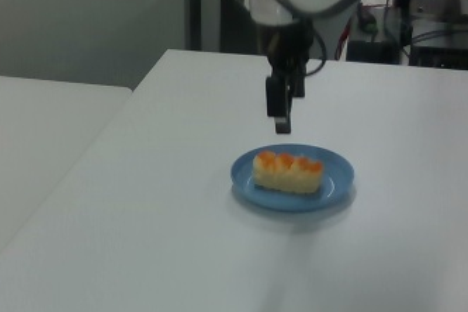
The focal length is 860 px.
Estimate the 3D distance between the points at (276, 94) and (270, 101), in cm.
1.3
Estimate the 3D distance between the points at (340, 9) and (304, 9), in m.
0.04
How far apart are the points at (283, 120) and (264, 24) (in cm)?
13.5
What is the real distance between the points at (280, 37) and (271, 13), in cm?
4.0
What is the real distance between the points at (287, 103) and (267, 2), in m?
0.15
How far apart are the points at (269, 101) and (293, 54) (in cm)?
6.9
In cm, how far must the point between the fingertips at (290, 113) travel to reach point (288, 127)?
5.2
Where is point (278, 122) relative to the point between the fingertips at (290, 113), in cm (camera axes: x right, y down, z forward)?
-2.6, 2.4, -5.0
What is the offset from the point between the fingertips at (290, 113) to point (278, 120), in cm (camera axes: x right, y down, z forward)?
-2.6, 2.0, -5.2
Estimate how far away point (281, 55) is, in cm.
115.2
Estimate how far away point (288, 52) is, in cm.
114.8
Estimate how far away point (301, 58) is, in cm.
119.5
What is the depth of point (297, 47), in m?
1.14
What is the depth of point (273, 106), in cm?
119.6
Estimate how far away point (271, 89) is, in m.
1.16
